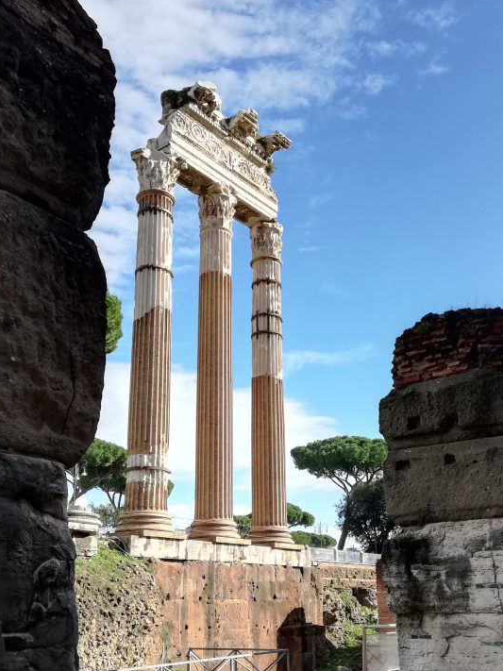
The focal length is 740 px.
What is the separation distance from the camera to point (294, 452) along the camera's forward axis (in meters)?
49.2

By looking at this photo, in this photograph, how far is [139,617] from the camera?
37.0ft

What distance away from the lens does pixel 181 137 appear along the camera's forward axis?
16.7 meters

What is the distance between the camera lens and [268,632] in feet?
46.7

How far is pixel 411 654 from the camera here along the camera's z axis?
162 inches

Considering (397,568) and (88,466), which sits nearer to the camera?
(397,568)

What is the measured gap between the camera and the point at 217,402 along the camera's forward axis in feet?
52.3

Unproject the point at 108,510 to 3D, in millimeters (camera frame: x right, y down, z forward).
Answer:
(-8063, 9809, 40872)

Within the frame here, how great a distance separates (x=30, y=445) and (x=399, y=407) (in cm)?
340

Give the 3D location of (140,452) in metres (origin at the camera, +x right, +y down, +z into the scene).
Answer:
(-2.17, 2.28, 14.26)

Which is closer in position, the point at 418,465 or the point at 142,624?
the point at 418,465

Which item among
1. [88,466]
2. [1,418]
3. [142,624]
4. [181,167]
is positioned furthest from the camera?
[88,466]

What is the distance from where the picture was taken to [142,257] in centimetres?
1544

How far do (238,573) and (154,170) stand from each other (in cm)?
849

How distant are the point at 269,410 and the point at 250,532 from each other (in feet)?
9.48

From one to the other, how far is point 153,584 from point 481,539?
9007 millimetres

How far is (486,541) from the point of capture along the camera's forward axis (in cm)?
401

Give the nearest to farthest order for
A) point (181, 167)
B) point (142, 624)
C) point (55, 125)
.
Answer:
point (55, 125) < point (142, 624) < point (181, 167)

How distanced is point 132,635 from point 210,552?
3045 millimetres

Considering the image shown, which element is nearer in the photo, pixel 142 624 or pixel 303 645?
pixel 142 624

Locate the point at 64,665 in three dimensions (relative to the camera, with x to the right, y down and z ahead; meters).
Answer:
(-0.37, 0.65, 1.42)

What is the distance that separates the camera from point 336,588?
18.4 m

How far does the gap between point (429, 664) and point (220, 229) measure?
553 inches
